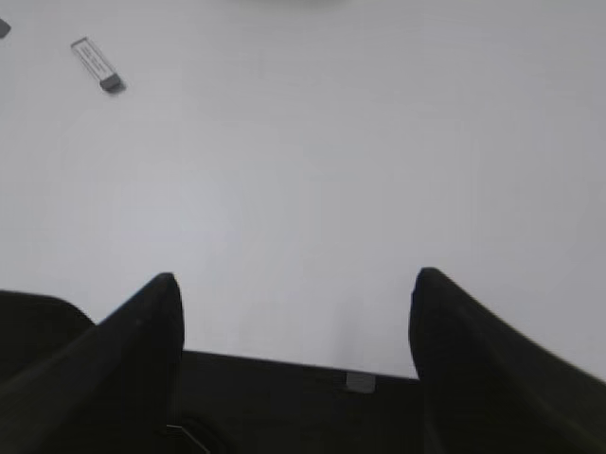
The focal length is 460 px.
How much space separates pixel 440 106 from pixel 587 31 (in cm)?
16.8

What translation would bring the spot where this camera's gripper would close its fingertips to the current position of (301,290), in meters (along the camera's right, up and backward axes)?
(-0.001, -0.031, -0.201)

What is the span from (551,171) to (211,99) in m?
0.276

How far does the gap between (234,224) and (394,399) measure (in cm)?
78.5

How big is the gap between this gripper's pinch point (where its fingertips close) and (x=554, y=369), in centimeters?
6.1

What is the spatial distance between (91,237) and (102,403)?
11.10 inches

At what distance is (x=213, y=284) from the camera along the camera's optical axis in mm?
322

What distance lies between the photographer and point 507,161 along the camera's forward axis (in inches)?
14.56

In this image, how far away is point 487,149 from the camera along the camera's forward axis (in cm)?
37.3

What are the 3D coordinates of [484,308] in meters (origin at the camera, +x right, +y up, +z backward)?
(0.038, -0.021, -0.098)

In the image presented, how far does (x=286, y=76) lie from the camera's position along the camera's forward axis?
0.391 metres

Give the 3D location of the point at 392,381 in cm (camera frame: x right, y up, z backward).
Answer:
(6.1, -11.9, -32.5)

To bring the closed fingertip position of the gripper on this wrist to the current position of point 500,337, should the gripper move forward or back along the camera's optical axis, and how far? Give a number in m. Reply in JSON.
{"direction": "back", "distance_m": 0.035}

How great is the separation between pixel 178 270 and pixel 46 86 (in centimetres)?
19.2

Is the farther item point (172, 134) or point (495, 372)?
point (172, 134)

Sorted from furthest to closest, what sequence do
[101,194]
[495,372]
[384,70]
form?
[384,70]
[101,194]
[495,372]

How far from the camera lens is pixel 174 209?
0.341 m

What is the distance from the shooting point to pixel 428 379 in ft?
0.364

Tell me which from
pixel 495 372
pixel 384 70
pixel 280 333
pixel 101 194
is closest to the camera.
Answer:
pixel 495 372

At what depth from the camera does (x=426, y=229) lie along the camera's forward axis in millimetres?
344

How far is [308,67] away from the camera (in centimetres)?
39.6

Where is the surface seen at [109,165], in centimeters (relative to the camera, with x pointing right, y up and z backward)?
(-14.7, 3.3, -35.2)

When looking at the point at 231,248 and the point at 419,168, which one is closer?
the point at 231,248

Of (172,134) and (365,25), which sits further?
(365,25)

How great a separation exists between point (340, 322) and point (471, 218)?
0.415 ft

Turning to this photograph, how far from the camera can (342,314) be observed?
31.8 cm

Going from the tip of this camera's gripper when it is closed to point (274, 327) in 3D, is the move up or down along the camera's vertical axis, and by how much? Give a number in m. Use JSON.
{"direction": "down", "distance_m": 0.054}
